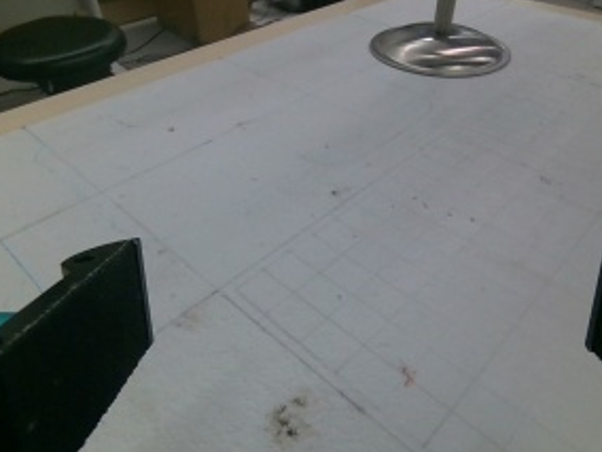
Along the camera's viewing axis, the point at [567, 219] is 0.282 metres out.
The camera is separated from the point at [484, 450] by 0.175 metres.
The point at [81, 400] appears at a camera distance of 0.070 metres.
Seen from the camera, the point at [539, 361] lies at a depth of 0.205 metres.
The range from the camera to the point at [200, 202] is 0.302 metres.
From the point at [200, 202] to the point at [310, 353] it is 0.136 metres.
